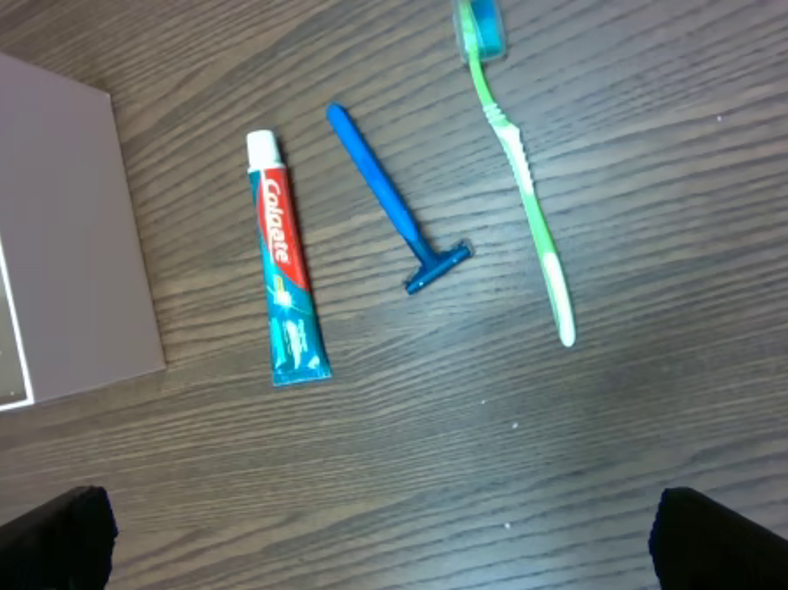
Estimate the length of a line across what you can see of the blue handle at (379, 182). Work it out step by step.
Physical size: about 9.2 cm
Opposite edges: (330, 104), (417, 242)
Apparent size = sqrt((417 - 330)^2 + (242 - 104)^2) = 163 px
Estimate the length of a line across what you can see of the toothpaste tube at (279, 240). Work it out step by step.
Physical size: about 14.5 cm
Opposite edges: (261, 130), (303, 379)
Apparent size = sqrt((303 - 261)^2 + (379 - 130)^2) = 253 px
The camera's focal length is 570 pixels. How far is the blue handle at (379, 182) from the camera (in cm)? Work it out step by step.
Depth = focal length * physical size / apparent size = 570 * 9.2 / 163 = 32.2 cm
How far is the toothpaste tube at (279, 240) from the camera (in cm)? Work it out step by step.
Depth = focal length * physical size / apparent size = 570 * 14.5 / 253 = 32.7 cm
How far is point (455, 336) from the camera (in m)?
0.318
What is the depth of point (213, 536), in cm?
37.6
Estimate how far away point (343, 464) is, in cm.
34.4
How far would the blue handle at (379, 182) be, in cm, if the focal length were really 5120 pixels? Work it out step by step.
Depth = focal length * physical size / apparent size = 5120 * 9.2 / 163 = 289.0 cm
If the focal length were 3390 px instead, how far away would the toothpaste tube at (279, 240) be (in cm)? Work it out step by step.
Depth = focal length * physical size / apparent size = 3390 * 14.5 / 253 = 194.3 cm
